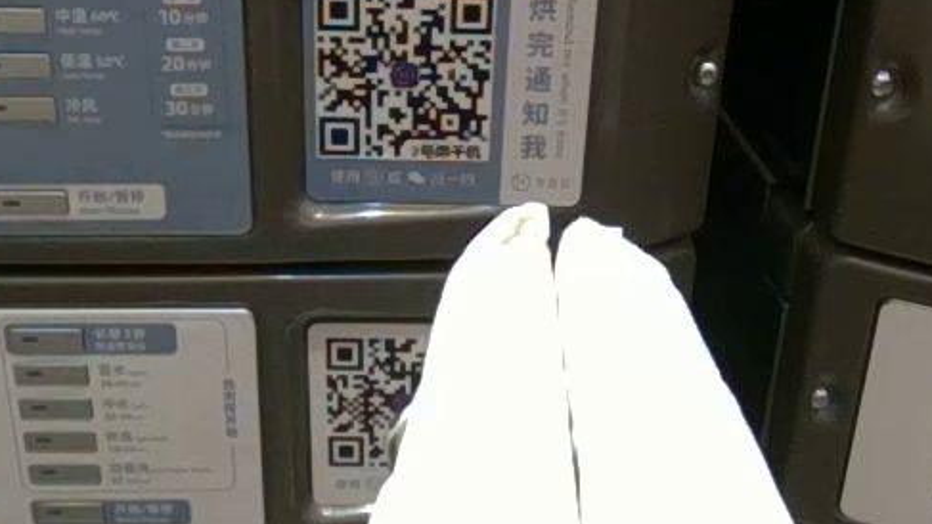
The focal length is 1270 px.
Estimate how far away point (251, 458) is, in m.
0.506
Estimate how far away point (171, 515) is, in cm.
51.7
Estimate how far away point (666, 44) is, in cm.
44.8
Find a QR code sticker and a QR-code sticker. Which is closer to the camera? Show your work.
QR code sticker: pixel (406, 39), depth ~ 43.3 cm
QR-code sticker: pixel (364, 354), depth ~ 49.1 cm
Comparison: 43.3 < 49.1
Closer to the camera: QR code sticker
